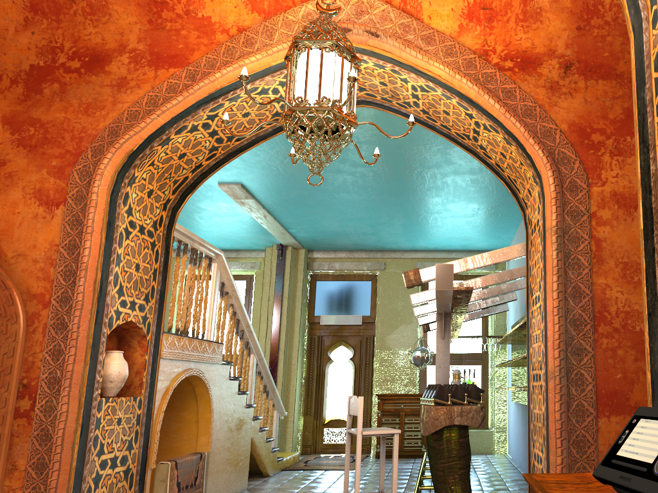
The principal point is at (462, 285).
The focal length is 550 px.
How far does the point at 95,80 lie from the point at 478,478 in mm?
7099

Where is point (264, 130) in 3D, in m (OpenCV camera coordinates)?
(-2.02, -1.58, 5.56)

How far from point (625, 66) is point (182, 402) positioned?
5.96 metres

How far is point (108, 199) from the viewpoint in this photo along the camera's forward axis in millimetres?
4455

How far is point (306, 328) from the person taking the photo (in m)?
12.2

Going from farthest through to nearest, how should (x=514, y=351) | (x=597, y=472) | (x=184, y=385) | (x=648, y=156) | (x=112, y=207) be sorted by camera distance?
(x=514, y=351)
(x=184, y=385)
(x=112, y=207)
(x=648, y=156)
(x=597, y=472)

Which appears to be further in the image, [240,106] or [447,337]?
[447,337]

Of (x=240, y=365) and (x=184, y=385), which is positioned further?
(x=240, y=365)

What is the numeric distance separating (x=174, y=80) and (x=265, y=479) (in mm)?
6287

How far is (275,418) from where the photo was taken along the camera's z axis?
370 inches

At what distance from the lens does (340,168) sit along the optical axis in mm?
7658

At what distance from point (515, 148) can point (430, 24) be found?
1.30m

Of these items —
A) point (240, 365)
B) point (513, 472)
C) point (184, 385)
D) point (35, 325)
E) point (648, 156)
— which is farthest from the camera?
point (513, 472)

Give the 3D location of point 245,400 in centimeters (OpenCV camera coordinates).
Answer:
(-299, 162, 769)

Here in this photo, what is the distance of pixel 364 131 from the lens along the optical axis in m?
6.56

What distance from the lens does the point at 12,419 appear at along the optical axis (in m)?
4.08

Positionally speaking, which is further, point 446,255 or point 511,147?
point 446,255

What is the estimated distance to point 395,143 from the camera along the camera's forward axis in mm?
6880

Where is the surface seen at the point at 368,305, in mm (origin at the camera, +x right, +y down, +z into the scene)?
(-2070, 454, 12303)

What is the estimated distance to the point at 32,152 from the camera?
4.46 m

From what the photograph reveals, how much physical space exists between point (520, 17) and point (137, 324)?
4298mm

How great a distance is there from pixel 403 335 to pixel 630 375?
26.9 feet

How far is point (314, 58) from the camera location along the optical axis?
3.48 metres
